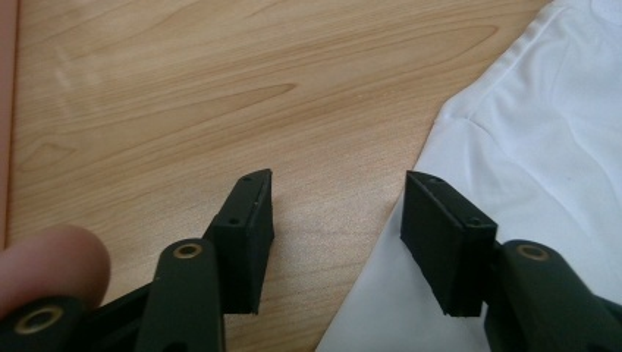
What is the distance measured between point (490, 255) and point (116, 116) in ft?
0.47

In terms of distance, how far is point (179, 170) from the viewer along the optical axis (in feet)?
0.40

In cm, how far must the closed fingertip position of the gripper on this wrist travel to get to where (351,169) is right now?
1.3

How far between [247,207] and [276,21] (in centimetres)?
11.2

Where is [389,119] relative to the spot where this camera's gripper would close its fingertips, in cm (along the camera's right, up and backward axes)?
(2.2, 3.0, -1.5)

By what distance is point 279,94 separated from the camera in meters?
0.14

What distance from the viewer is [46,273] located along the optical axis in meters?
0.05

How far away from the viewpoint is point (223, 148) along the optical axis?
0.12 meters

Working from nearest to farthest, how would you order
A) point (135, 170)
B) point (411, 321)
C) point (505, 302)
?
1. point (505, 302)
2. point (411, 321)
3. point (135, 170)

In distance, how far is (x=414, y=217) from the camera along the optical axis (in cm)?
8.9

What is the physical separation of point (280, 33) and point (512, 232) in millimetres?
127

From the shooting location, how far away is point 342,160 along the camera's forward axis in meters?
0.12

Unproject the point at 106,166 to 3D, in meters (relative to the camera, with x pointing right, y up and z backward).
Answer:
(-0.080, 0.004, -0.123)

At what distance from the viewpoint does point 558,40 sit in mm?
143

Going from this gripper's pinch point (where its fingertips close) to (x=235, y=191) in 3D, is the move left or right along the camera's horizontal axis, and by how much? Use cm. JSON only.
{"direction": "left", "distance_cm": 3.0}

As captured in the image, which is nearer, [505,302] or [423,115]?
[505,302]

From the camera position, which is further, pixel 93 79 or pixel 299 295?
pixel 93 79

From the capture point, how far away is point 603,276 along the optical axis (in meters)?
0.10

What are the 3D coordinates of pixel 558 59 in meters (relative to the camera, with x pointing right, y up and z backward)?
(0.109, 0.052, -0.139)

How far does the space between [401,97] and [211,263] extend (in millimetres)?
104

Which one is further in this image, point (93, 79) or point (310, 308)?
point (93, 79)

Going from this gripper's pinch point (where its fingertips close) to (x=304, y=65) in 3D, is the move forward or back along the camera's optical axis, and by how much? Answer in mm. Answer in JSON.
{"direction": "forward", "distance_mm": 27}

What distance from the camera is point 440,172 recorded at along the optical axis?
119mm

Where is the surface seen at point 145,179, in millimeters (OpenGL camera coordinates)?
(-63, -1, -120)

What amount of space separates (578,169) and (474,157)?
38 mm

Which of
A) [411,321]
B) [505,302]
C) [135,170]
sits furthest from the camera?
[135,170]

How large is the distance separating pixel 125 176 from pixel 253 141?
0.165 ft
